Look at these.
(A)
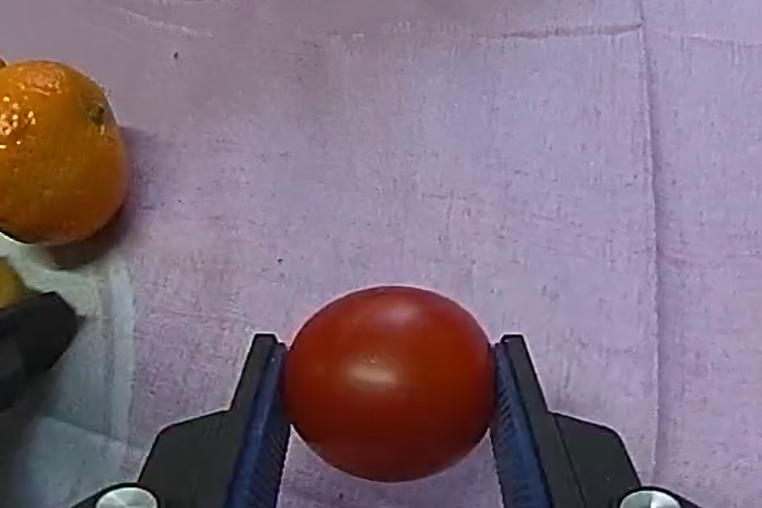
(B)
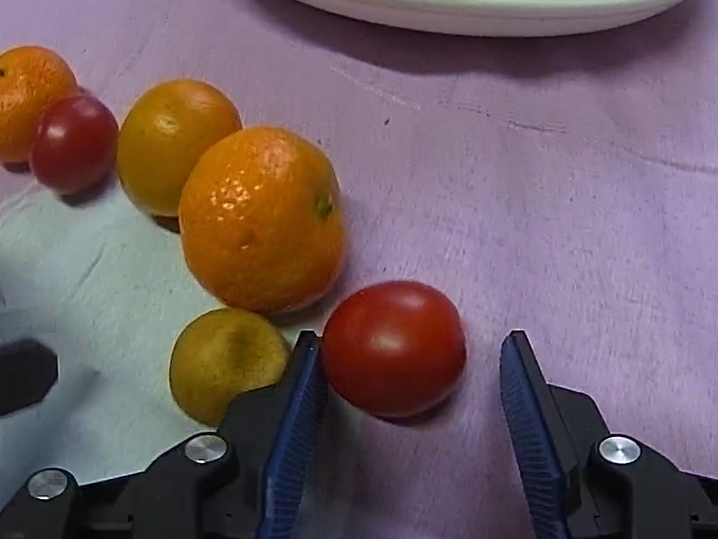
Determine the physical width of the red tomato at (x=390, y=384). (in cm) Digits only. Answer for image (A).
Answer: 3.1
